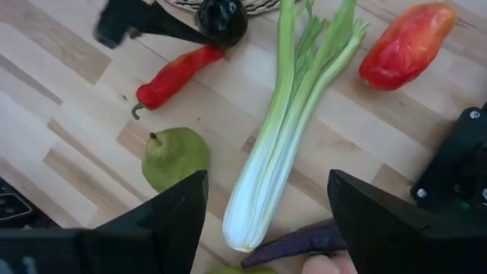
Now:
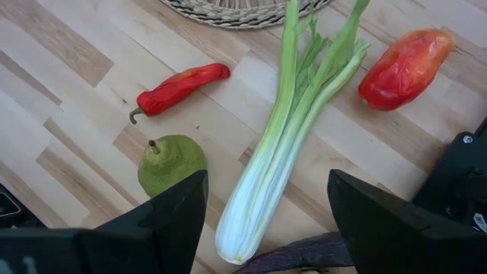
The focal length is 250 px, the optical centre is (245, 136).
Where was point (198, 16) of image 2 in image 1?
[191, 6]
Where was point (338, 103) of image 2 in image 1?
[340, 86]
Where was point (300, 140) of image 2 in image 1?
[302, 125]
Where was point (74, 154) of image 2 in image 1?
[79, 152]
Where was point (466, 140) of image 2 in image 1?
[473, 115]
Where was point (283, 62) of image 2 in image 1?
[281, 47]
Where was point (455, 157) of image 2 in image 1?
[461, 134]
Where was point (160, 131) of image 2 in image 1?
[161, 124]
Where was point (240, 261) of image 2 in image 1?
[248, 249]
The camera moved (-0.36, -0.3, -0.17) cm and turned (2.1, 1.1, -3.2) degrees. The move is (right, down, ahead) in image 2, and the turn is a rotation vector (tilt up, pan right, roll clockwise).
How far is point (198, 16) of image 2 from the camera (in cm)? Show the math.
In image 1: (191, 6)
Lens distortion: small
Without the rotation = (191, 6) rotated by (-2.1, -1.1, 3.2) degrees = (194, 14)
Shift in x = 194 − 198 = -4 px, too small to triangulate
Estimated depth ≈ 34.8 cm
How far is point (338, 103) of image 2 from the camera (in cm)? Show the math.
In image 1: (340, 86)
Lens distortion: small
Without the rotation = (340, 86) rotated by (-2.1, -1.1, 3.2) degrees = (336, 101)
Shift in x = 336 − 338 = -2 px, too small to triangulate
Estimated depth ≈ 32.2 cm
